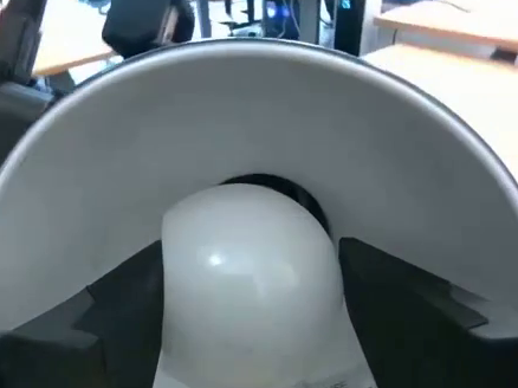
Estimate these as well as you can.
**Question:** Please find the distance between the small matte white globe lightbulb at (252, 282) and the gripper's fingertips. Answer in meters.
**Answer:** 0.021 meters

